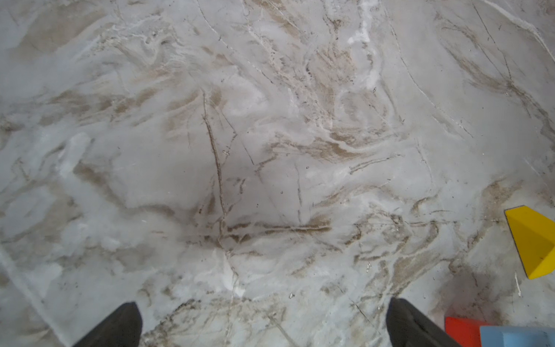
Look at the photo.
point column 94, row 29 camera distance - 18.5 centimetres
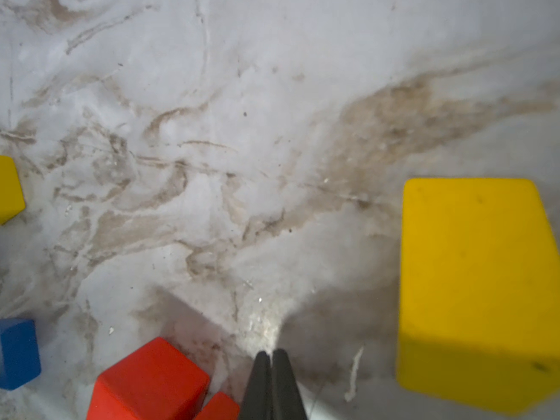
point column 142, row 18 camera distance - 11.3 centimetres
